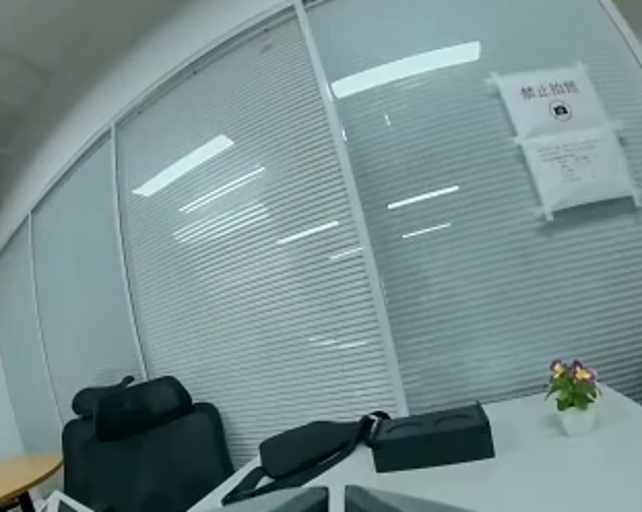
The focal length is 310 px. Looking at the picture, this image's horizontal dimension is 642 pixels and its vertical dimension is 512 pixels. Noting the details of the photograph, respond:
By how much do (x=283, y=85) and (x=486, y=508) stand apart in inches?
52.30

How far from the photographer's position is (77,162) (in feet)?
5.202

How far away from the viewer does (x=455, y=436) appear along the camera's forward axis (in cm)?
47.8

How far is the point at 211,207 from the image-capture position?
3.799ft

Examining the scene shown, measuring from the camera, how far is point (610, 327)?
0.647 m

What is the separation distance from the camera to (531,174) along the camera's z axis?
2.584 ft

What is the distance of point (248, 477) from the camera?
0.531 meters

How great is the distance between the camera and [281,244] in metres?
1.029

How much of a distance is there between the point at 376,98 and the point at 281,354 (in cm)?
88.5

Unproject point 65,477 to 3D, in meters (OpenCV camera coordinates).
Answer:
(-1.055, 0.801, 0.834)

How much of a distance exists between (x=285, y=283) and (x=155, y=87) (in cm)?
117.8

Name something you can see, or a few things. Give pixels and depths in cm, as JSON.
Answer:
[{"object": "posted notice", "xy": [570, 147], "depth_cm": 75.1}]

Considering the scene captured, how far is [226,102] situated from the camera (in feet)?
3.993

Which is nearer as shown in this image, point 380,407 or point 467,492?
point 467,492

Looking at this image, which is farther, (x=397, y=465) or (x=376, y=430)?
(x=376, y=430)

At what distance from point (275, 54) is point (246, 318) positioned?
100.9 cm

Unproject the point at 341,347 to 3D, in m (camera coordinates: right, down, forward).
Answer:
(0.062, 0.275, 0.909)

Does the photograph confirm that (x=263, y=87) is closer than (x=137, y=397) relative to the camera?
No
